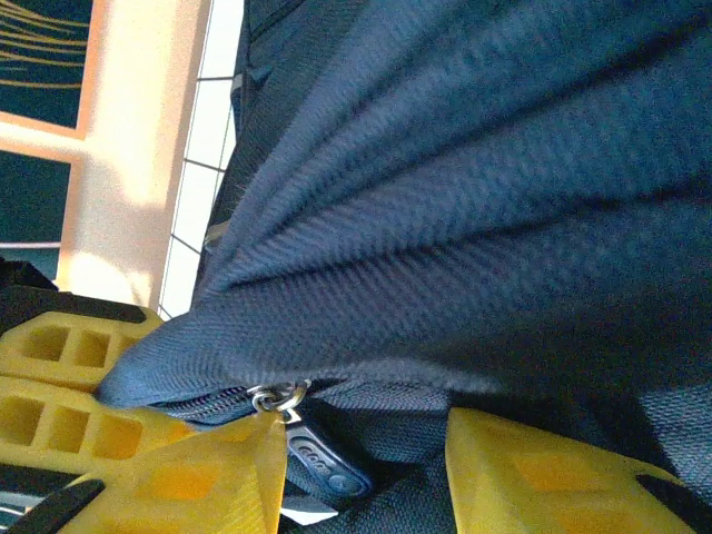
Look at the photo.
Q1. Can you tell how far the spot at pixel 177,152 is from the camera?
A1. 59.4cm

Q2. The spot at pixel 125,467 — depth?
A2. 6.8cm

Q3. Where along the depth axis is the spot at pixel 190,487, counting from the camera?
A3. 7.2cm

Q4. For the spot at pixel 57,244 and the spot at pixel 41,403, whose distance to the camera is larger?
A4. The spot at pixel 57,244

